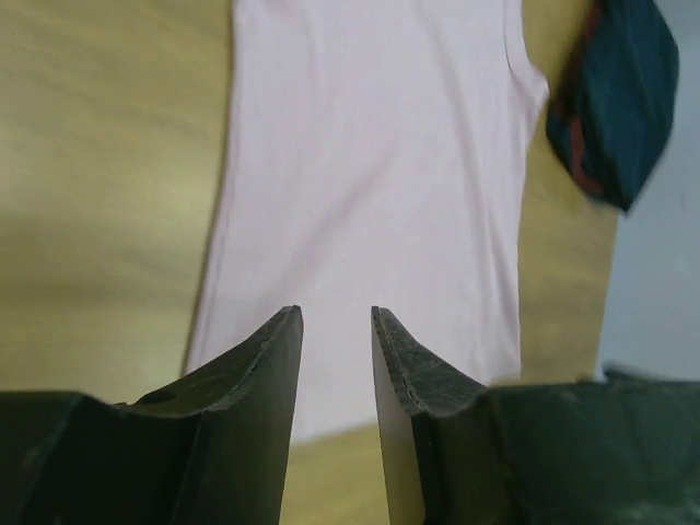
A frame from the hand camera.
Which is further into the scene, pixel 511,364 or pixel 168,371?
I'd go with pixel 511,364.
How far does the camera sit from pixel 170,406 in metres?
The depth is 0.069 m.
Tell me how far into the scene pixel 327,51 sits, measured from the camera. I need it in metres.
Pixel 327,51 sits about 0.301 m away.
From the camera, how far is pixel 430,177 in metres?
I'd say 0.387 m.
